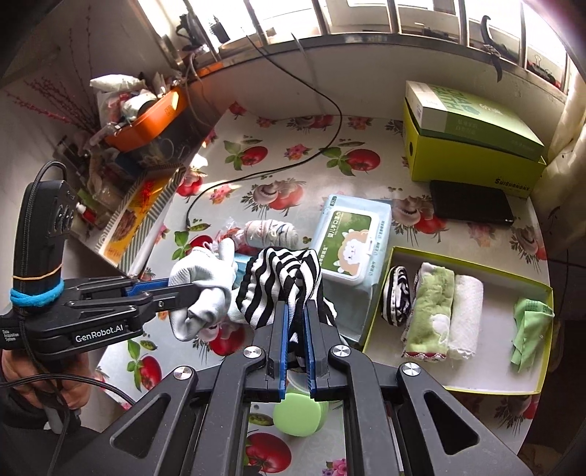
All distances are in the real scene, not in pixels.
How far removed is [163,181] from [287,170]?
1.329 feet

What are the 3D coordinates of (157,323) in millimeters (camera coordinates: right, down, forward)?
(-250, 139, 348)

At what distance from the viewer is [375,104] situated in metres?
0.41

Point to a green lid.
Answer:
(299,414)

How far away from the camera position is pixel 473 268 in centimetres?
22.1

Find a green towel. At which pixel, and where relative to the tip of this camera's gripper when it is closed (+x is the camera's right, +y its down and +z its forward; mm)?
(433, 307), offset (154, 29, 79)

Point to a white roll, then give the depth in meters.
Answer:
(465, 311), 0.201 meters

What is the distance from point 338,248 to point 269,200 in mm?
204

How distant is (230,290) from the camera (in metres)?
0.18

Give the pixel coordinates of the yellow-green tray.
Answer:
(477, 390)

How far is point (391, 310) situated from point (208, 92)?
660mm

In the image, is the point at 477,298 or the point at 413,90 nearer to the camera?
the point at 477,298

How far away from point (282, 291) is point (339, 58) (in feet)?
1.54

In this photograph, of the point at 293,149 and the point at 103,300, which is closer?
the point at 103,300

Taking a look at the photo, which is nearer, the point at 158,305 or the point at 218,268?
the point at 158,305

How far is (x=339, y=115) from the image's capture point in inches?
18.42

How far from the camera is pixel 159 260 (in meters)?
0.42

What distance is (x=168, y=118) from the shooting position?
0.47 m

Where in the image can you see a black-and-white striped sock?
(282, 285)

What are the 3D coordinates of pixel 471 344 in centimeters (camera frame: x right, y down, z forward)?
(20.4, 10.9, 17.9)

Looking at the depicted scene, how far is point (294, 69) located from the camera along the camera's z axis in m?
0.39

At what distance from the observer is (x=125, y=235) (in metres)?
0.52

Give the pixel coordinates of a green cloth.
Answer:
[529,329]
